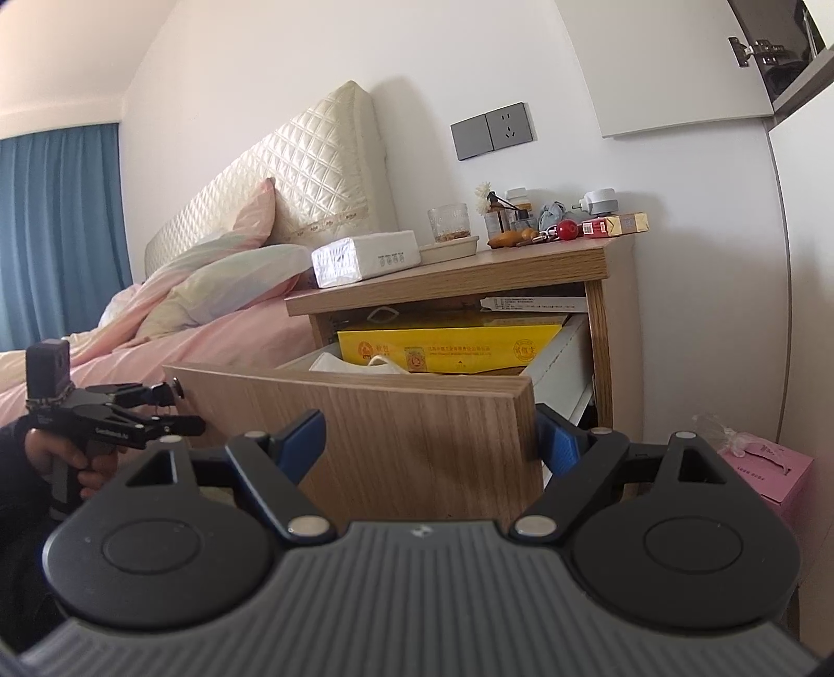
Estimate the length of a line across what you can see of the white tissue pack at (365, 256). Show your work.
True size ≈ 15.8 cm
Opposite edges: (313, 270), (416, 243)
Apparent size = √((416 - 313)² + (270 - 243)²) = 106 px
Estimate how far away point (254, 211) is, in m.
0.951
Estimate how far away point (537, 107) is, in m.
0.649
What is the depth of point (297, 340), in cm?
63.4
